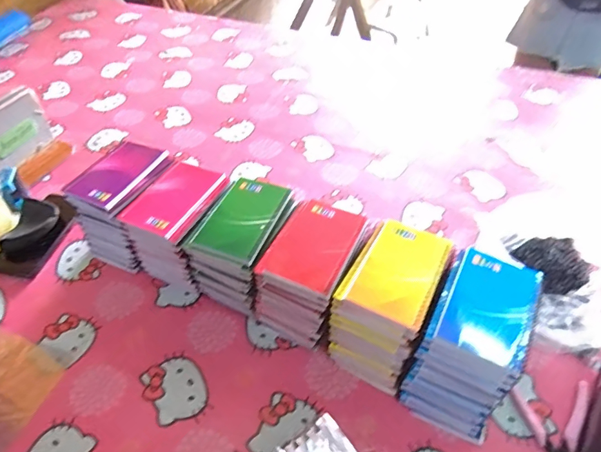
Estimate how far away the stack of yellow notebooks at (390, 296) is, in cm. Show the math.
Edges: (412, 227), (350, 373)
Physical size ≈ 19.5 cm
Size in pixels = sqrt((412 - 350)^2 + (373 - 227)^2) = 159 px
Focal length ≈ 440 px
Depth = focal length * physical size / size in pixels = 440 * 19.5 / 159 = 54.0 cm
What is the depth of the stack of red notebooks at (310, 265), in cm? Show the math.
Edges: (329, 205), (275, 330)
Physical size ≈ 18.0 cm
Size in pixels = sqrt((329 - 275)^2 + (330 - 205)^2) = 136 px
Depth = focal length * physical size / size in pixels = 440 * 18.0 / 136 = 58.2 cm
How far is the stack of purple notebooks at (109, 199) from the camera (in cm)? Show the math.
Edges: (131, 142), (95, 257)
Physical size ≈ 18.5 cm
Size in pixels = sqrt((131 - 95)^2 + (257 - 142)^2) = 121 px
Depth = focal length * physical size / size in pixels = 440 * 18.5 / 121 = 67.3 cm
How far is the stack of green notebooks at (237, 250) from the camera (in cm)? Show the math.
Edges: (256, 180), (211, 298)
Physical size ≈ 17.5 cm
Size in pixels = sqrt((256 - 211)^2 + (298 - 180)^2) = 126 px
Depth = focal length * physical size / size in pixels = 440 * 17.5 / 126 = 61.1 cm
